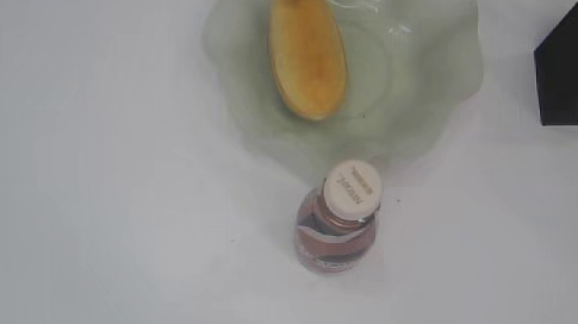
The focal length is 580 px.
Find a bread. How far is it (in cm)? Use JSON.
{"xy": [309, 64], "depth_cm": 44.1}
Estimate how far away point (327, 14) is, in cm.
45.5
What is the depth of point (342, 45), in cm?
46.1
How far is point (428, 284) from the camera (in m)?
0.474
